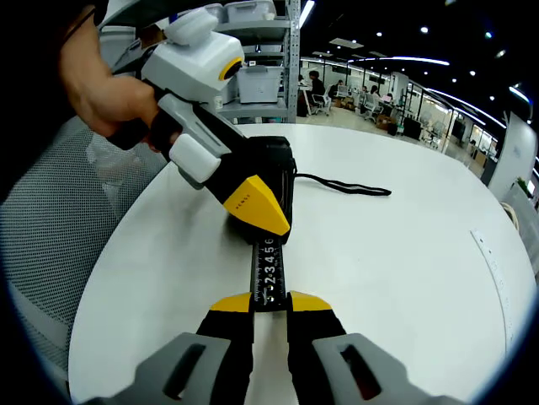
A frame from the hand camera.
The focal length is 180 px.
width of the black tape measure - 0.023 m
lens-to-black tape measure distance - 0.115 m
